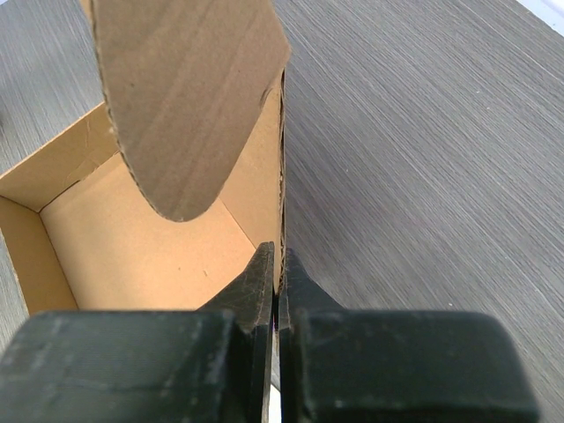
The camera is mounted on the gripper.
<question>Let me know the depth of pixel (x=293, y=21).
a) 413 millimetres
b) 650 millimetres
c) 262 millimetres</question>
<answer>a</answer>
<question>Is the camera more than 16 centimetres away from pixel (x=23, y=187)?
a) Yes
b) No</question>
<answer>a</answer>
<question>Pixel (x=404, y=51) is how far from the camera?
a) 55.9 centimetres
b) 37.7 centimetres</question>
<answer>b</answer>
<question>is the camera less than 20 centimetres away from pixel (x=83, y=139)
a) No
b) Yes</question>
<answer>a</answer>
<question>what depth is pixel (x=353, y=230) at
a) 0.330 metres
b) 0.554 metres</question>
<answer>a</answer>
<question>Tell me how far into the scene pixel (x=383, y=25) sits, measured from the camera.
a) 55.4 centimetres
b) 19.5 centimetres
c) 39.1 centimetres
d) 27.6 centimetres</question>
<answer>c</answer>
